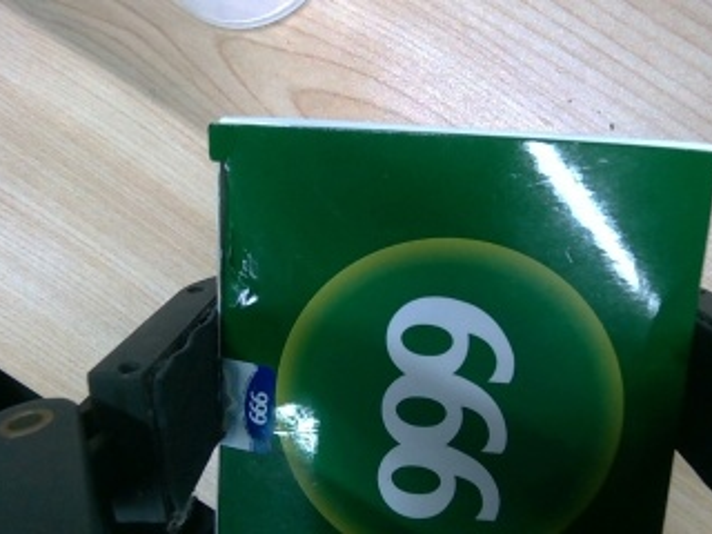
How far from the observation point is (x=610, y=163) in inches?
2.37

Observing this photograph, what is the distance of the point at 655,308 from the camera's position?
0.064 metres

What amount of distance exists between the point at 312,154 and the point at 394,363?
3.2cm

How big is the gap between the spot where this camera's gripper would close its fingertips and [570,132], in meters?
0.069

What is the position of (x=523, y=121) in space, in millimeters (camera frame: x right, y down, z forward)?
(49, -43, 138)

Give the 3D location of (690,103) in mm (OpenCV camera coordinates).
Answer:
(96, -47, 130)

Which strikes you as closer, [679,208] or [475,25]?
[679,208]

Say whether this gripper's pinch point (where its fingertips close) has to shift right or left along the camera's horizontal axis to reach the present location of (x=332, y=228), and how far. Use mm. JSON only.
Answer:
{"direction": "left", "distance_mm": 21}

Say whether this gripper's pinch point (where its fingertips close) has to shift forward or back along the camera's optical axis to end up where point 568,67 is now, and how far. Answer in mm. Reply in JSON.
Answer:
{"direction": "forward", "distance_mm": 23}

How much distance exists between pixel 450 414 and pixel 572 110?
106 millimetres

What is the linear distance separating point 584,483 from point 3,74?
0.637 feet

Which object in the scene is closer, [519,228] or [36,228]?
[519,228]

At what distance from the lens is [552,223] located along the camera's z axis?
6.4 centimetres

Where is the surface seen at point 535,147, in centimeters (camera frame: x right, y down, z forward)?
(2.4, -1.6, 6.2)

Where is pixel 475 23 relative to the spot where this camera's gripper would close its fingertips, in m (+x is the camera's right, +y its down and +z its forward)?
(0.017, -0.077, 0.025)

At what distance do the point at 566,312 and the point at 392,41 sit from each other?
0.348 ft

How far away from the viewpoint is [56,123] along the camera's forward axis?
15.9 cm

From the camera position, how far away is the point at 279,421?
0.076 metres

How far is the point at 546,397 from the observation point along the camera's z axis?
67 mm

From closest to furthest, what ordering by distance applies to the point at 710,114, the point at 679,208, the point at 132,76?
the point at 679,208
the point at 710,114
the point at 132,76

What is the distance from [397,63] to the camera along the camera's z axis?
0.141m

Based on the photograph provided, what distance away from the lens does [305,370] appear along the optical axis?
2.92 inches

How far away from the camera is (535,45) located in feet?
0.442

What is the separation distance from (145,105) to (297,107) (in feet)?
0.156

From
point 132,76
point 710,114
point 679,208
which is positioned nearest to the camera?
point 679,208

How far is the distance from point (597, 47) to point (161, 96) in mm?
130

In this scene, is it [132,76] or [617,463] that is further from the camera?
[132,76]
